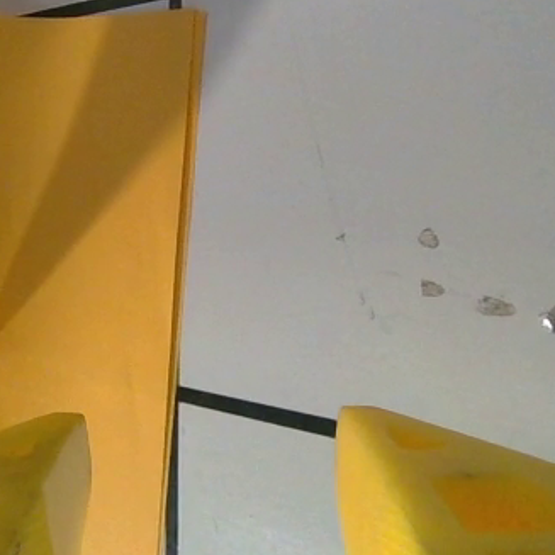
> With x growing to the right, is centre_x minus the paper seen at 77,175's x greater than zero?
Yes
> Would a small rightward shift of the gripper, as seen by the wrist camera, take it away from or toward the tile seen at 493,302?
Toward
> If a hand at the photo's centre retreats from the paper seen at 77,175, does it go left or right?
Right
